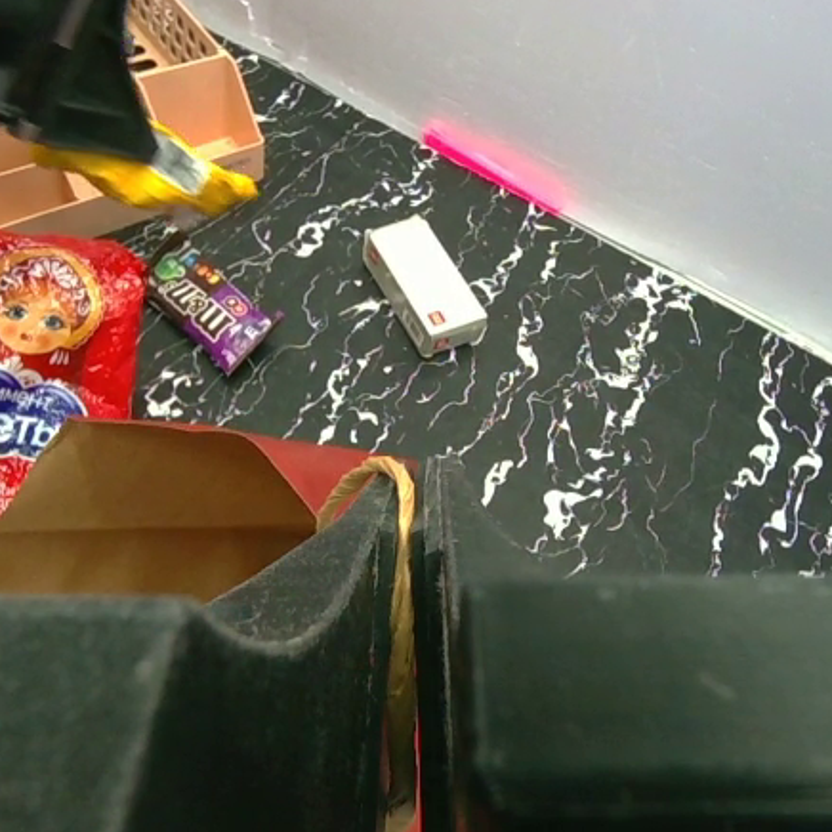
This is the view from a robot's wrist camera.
Operator: Is the small white box more than 10 centimetres in width?
Robot: nope
Operator: Work out how long the small white box is. Give it in centimeters.
Robot: 12.1 centimetres
Operator: So how far away from us is the small white box in this picture in centimeters?
Robot: 62.0 centimetres
